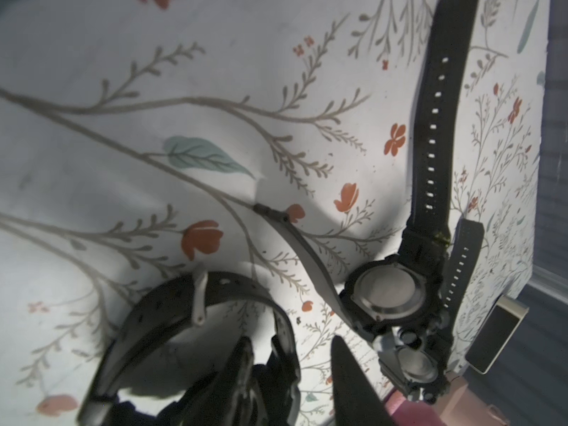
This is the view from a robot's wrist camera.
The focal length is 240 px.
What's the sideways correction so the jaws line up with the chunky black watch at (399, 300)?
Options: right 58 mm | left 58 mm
right 58 mm

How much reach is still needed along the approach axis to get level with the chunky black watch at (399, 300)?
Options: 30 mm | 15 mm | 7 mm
30 mm

